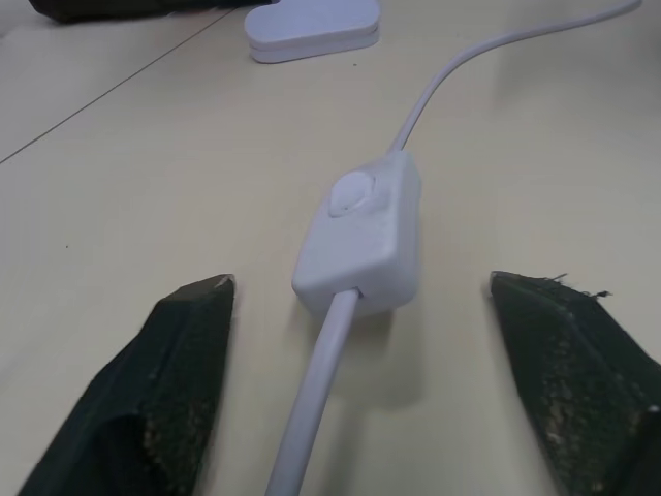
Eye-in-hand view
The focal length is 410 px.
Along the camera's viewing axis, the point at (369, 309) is 9 cm out.
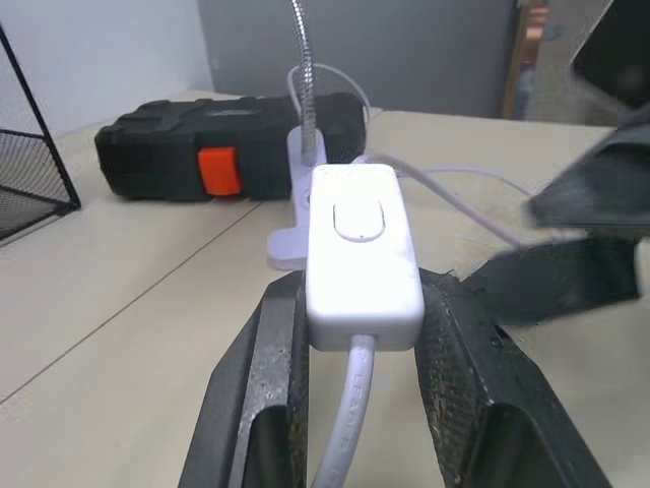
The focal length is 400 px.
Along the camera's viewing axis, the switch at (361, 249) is 9 cm out.
